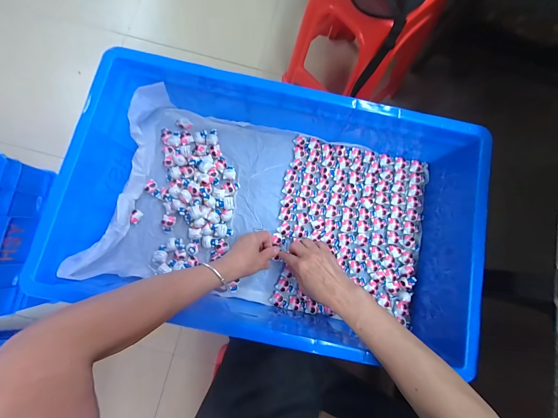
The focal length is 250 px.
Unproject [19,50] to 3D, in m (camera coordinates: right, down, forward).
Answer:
(-1.558, -0.952, 1.475)

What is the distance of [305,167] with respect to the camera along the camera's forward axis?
1.718 ft

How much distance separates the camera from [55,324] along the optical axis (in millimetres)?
211

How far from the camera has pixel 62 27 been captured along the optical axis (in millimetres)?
1500

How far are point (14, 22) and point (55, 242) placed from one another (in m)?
1.91

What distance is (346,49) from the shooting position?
1150 mm

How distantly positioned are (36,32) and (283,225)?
2.07 m

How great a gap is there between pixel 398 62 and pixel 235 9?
2.829 ft

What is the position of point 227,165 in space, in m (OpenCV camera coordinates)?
(-0.109, -0.092, 0.522)

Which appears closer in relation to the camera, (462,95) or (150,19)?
(462,95)

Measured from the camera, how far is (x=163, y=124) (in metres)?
0.52

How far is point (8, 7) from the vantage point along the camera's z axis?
4.396ft

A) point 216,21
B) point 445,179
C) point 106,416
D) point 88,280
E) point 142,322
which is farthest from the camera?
point 216,21

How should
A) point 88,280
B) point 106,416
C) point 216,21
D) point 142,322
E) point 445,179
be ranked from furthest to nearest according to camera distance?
point 216,21 → point 106,416 → point 445,179 → point 88,280 → point 142,322

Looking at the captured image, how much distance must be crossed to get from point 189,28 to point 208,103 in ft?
3.58

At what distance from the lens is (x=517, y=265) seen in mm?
694

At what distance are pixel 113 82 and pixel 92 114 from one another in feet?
0.23

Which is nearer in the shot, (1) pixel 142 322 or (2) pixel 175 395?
(1) pixel 142 322

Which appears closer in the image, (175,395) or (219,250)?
(219,250)

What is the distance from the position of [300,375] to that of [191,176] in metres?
0.43

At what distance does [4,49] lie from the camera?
1436mm

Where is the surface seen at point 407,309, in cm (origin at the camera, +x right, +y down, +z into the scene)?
(24.9, 19.4, 47.5)

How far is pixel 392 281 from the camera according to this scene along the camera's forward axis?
487 mm
